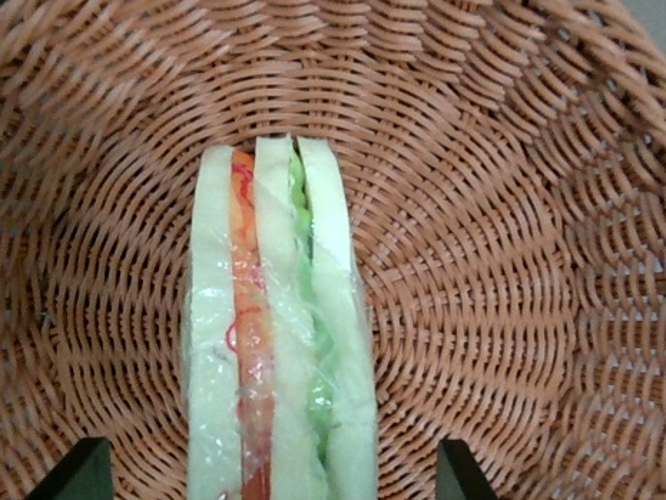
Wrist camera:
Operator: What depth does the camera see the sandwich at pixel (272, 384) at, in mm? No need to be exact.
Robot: 139 millimeters or so.
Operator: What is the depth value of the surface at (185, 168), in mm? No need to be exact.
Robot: 220 millimeters from the camera.
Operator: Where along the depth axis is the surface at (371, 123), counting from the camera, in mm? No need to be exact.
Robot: Maybe 218 millimeters.
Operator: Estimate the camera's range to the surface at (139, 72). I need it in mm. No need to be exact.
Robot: Depth: 208 millimeters.
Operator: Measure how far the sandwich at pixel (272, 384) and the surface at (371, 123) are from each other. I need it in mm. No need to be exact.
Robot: About 118 millimeters, straight-line.
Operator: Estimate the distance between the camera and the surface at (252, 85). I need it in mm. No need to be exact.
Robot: Looks like 217 millimeters.
